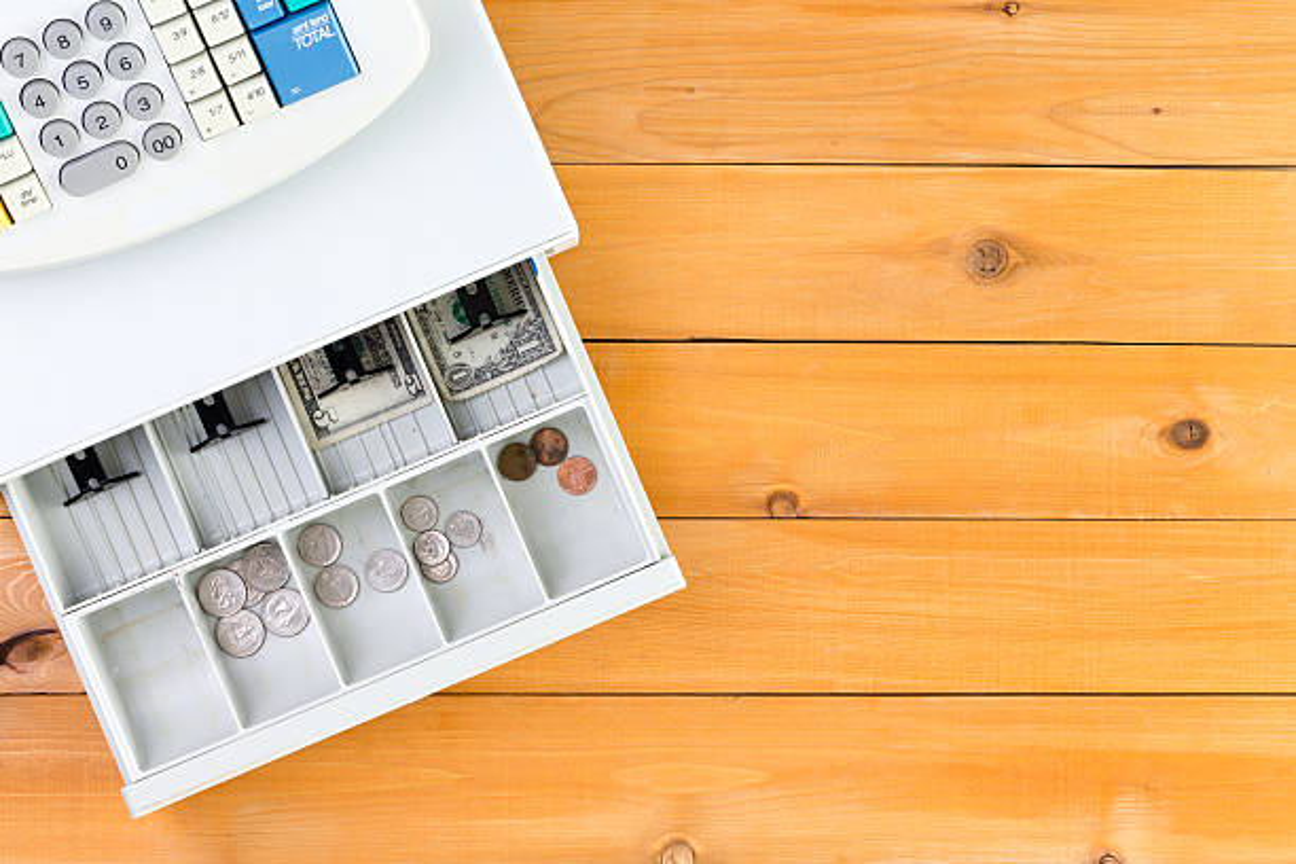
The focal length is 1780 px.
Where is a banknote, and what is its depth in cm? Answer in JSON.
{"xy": [486, 333], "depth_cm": 87.9}
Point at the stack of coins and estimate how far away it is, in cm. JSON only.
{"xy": [253, 600], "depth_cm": 89.6}
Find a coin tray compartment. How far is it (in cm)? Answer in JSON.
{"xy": [157, 676], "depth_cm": 88.6}
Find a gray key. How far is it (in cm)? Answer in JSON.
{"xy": [100, 168], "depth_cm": 76.9}
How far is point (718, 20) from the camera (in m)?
0.99
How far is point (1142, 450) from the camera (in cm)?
101.0
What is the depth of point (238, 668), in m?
0.89
